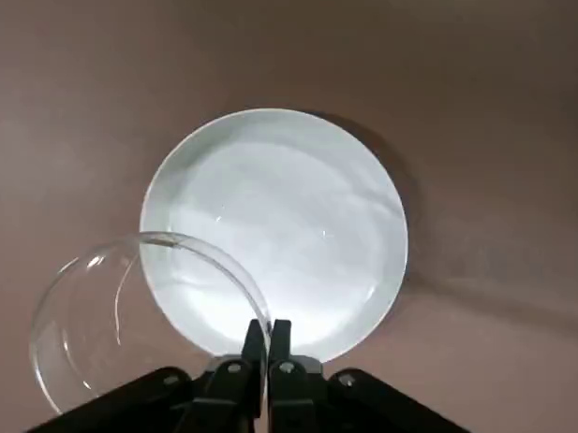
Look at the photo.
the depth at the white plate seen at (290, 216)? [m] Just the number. 0.261
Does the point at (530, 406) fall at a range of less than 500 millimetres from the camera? Yes
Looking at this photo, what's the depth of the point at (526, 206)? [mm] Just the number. 245
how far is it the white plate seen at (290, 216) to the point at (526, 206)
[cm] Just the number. 16.2
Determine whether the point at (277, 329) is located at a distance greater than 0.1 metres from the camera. Yes
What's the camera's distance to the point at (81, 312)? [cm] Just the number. 19.3
